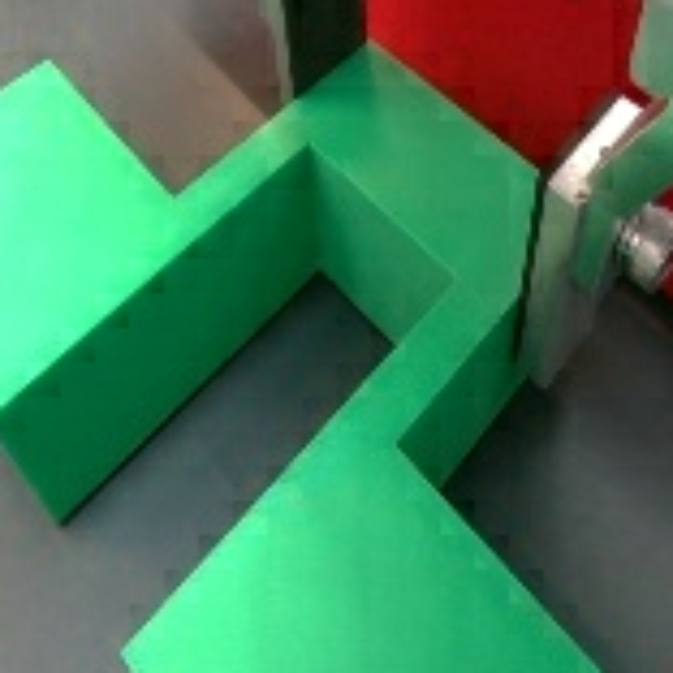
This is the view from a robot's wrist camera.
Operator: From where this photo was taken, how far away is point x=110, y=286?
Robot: I'd estimate 5.7 in.
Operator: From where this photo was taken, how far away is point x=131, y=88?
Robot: I'd estimate 8.2 in.
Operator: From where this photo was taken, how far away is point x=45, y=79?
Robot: I'd estimate 7.1 in.
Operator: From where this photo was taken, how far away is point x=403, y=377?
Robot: I'd estimate 5.1 in.
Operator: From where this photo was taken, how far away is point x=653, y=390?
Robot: I'd estimate 5.8 in.
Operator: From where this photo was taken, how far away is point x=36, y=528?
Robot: I'd estimate 5.6 in.
